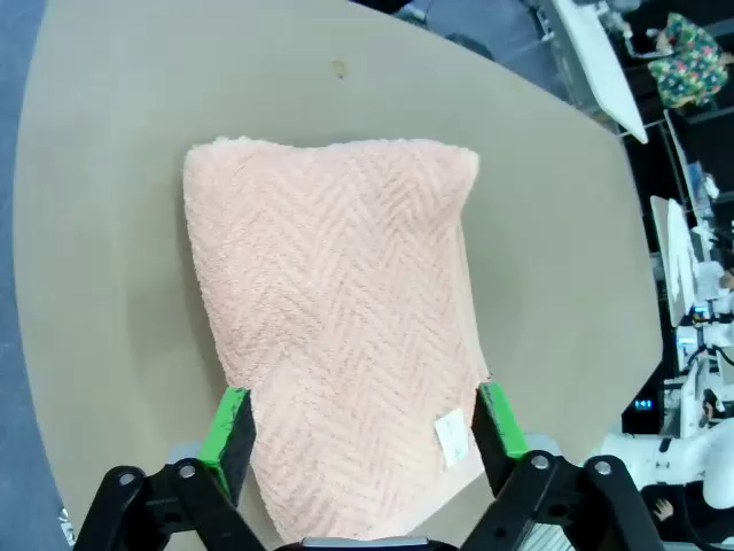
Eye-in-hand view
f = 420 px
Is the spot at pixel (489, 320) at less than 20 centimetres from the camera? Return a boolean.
false

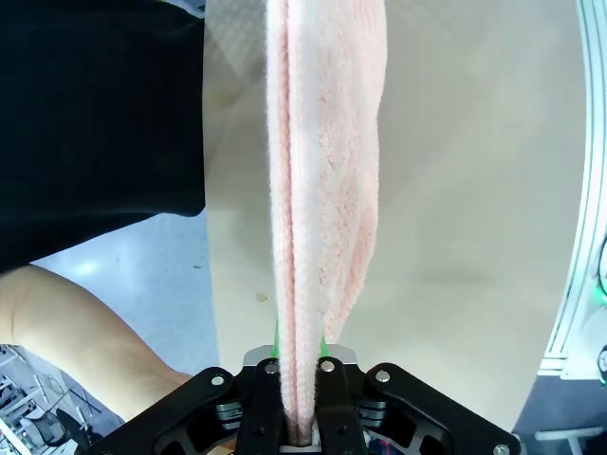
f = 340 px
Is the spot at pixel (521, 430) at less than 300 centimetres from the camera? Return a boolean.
true

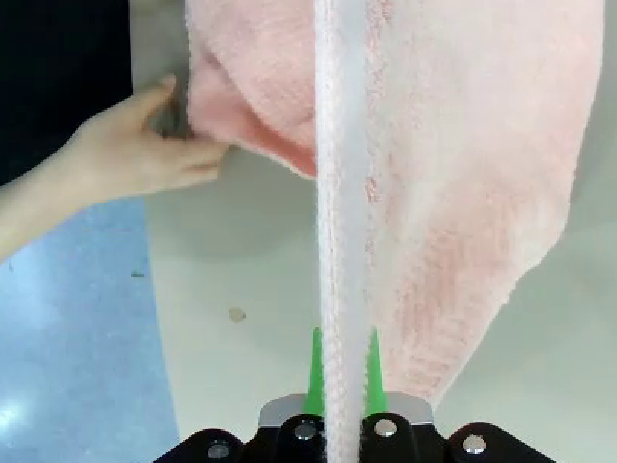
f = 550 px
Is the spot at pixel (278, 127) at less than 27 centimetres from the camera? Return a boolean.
false

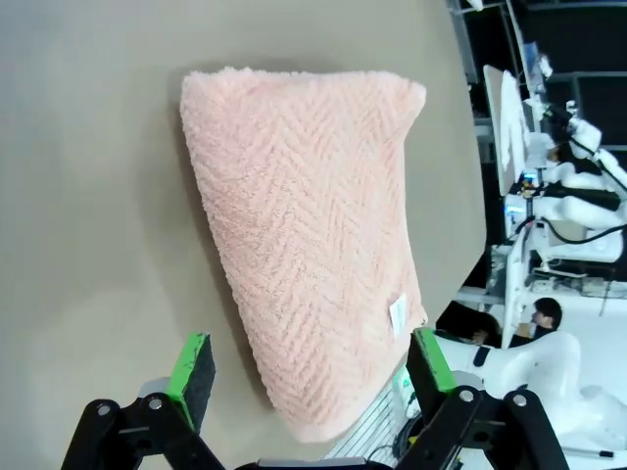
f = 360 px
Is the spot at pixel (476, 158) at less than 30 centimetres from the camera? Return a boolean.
false

